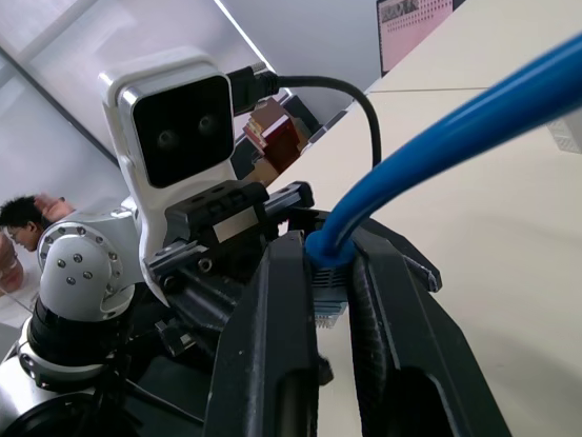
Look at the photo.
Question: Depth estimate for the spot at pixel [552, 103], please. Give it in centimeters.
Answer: 4.2 centimeters

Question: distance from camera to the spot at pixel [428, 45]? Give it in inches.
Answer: 25.5 inches

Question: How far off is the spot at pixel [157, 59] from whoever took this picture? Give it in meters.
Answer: 0.156 meters

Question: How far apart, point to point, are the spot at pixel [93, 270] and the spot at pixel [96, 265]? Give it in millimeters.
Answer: 4 millimeters

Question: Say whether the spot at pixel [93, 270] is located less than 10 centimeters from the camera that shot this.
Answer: No

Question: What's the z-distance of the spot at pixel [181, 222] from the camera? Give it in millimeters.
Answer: 156 millimeters

